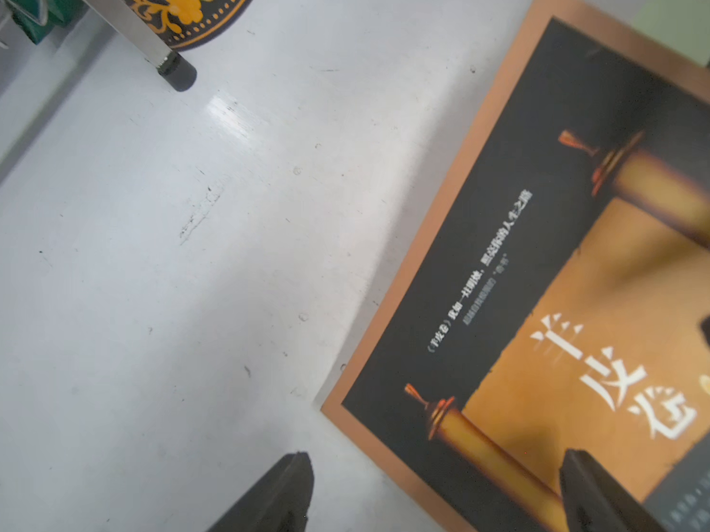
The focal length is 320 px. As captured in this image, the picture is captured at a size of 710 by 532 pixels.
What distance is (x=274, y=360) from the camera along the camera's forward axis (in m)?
0.166

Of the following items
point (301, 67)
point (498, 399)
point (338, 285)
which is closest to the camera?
point (498, 399)

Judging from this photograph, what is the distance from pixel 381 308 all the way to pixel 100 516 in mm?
176

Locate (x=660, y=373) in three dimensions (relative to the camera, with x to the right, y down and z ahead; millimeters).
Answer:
(108, 36, 98)

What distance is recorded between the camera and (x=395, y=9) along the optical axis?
0.180m

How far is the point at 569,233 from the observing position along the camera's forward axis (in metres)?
0.109

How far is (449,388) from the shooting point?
13.0 cm

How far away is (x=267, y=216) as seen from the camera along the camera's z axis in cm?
18.1

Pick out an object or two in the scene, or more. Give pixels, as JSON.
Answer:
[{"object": "green sticky note", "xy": [671, 22]}]

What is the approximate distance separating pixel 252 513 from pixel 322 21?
221 millimetres

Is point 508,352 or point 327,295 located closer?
point 508,352

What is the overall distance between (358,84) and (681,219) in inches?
6.19

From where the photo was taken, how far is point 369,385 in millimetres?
144

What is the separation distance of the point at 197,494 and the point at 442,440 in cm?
12.3

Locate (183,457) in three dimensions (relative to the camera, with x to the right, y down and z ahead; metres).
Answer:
(-0.084, 0.090, 0.173)

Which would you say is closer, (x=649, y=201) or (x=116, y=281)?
(x=649, y=201)

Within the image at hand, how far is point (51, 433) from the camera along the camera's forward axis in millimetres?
201

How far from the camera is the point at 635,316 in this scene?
102 mm
